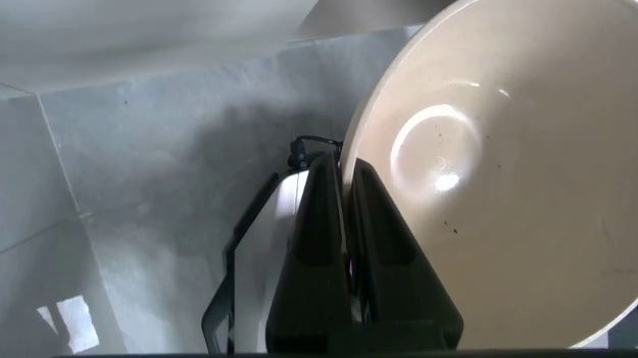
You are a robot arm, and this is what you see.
Which is the closer of the two, the surface at column 579, row 277 or the surface at column 321, row 23?
The surface at column 579, row 277.
Let me know the depth of the surface at column 245, row 157. Report lengths in metres.
0.719 metres.
What distance separates the surface at column 47, row 136 from the camera (metres)?
0.579 metres.
